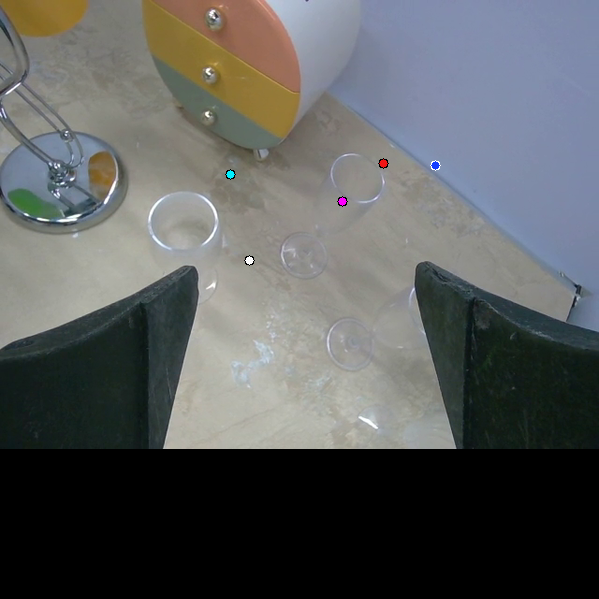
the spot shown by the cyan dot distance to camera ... 55.5cm.
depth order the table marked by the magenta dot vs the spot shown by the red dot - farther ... The spot shown by the red dot.
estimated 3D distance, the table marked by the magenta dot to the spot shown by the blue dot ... 39.0cm.
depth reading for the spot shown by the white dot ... 50.6cm.
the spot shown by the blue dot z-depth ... 66.5cm.
